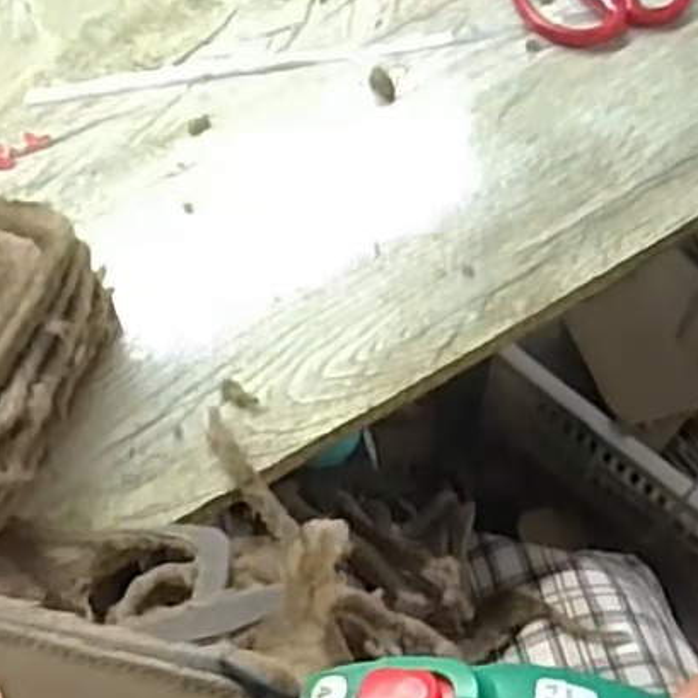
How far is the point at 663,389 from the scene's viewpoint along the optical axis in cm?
84.6

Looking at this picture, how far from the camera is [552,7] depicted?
57.7 cm

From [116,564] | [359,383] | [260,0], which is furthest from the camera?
[260,0]

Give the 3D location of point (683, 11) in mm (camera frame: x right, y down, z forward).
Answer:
(186, -188, 572)

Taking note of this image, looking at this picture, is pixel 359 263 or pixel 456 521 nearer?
pixel 359 263

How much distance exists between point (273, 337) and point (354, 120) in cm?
13.7

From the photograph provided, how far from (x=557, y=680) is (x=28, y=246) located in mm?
270

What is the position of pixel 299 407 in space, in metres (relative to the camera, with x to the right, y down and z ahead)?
(-0.021, 0.025, 0.450)

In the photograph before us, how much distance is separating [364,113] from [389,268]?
0.100 m

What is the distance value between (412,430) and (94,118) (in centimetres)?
54.6

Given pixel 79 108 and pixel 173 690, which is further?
pixel 79 108

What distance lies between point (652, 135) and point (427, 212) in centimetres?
12.8

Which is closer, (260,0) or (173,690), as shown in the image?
(173,690)

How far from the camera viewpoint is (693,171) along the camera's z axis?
0.517 meters

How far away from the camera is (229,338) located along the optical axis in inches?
18.56

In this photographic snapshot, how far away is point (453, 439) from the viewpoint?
1.010m

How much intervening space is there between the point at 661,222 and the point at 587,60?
11.3cm

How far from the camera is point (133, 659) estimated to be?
27.2 centimetres

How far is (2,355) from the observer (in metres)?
0.394

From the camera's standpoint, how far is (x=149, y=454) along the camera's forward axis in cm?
44.0

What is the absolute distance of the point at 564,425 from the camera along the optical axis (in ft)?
2.928

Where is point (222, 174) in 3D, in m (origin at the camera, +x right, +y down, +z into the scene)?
(-0.063, -0.087, 0.522)

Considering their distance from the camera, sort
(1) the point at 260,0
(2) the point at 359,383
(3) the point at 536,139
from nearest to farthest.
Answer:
1. (2) the point at 359,383
2. (3) the point at 536,139
3. (1) the point at 260,0
